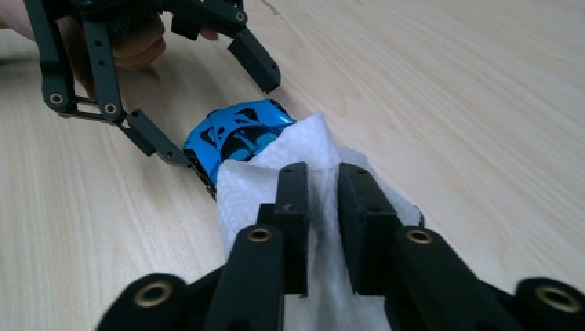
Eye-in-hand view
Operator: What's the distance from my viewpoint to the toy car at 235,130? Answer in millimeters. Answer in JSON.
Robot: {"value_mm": 180}
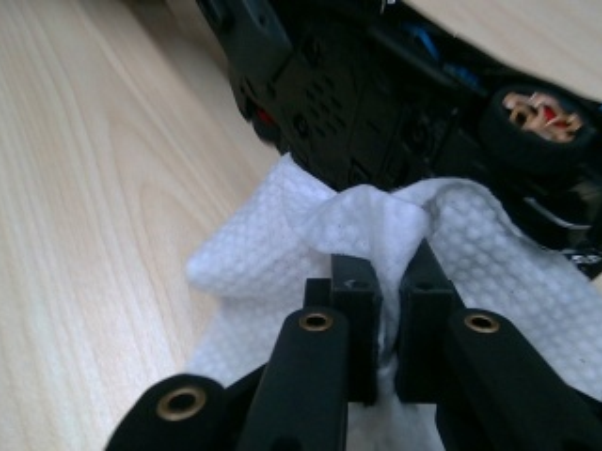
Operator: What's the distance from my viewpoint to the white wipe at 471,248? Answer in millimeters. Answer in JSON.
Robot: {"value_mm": 87}
